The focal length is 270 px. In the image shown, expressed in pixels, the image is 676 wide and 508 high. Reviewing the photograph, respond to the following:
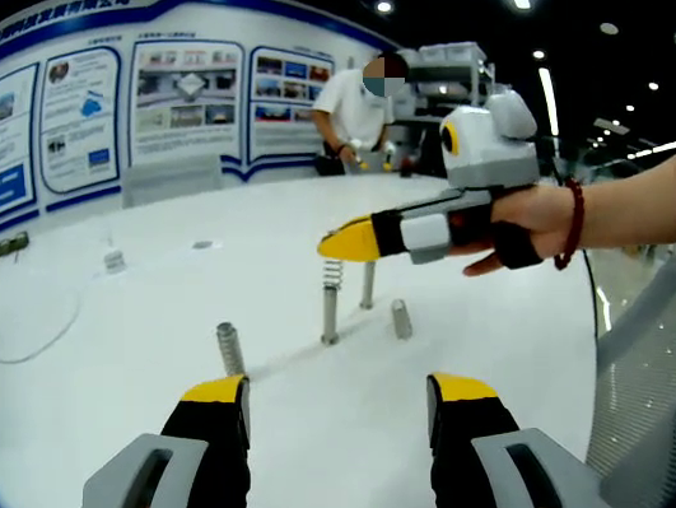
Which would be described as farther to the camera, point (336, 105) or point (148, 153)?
point (148, 153)

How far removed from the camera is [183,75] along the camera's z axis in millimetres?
1485

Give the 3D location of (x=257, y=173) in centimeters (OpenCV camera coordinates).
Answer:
(-72.4, -72.6, 229.6)

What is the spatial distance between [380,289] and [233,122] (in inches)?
85.55

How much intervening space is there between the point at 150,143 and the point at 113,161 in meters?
0.322

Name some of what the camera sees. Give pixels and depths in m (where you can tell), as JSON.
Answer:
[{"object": "spring", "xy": [334, 273]}, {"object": "pin", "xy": [330, 311], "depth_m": 0.232}]

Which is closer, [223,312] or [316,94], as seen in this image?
[223,312]

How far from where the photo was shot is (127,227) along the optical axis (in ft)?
1.822

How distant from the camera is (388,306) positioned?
308 mm

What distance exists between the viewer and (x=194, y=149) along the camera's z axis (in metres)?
1.806

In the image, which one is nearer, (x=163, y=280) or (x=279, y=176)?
(x=163, y=280)

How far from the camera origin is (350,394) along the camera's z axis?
192 millimetres

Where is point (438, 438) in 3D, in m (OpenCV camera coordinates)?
(0.033, 0.059, 0.068)

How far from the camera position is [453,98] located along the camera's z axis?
10.463ft

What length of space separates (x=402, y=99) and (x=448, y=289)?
268.4cm

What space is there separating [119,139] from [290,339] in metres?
2.084

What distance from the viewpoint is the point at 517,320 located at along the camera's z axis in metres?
0.274

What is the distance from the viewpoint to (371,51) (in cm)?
262.8
